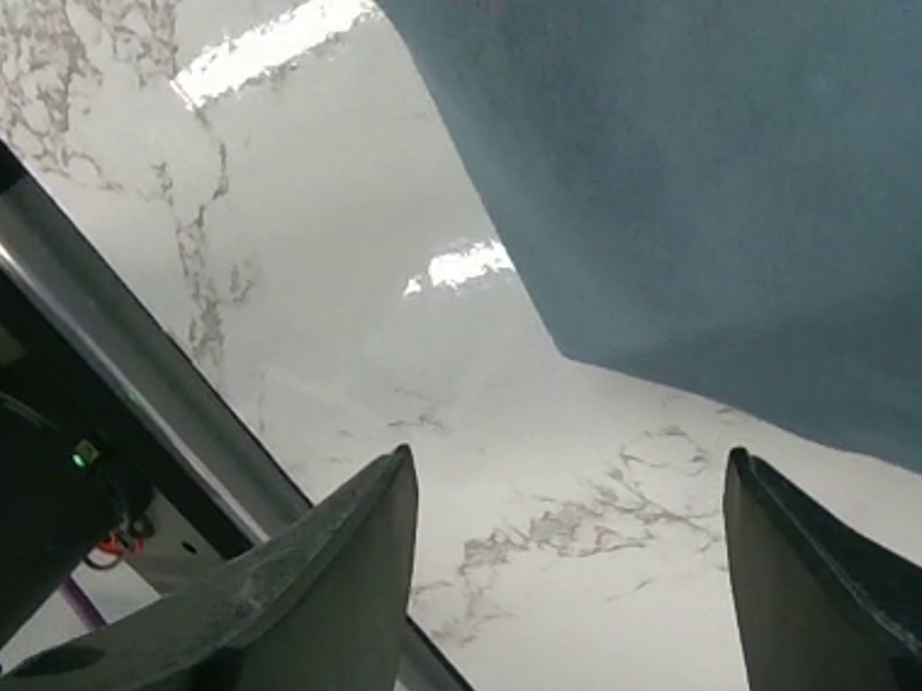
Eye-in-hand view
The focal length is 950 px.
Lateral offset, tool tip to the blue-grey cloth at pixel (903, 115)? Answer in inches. The arm's lateral step to align the jaws with the blue-grey cloth at pixel (903, 115) is 1.9 in to the right.
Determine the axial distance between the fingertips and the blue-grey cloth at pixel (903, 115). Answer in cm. The forward distance from the fingertips along the approach axis to the blue-grey cloth at pixel (903, 115) is 2.9 cm.
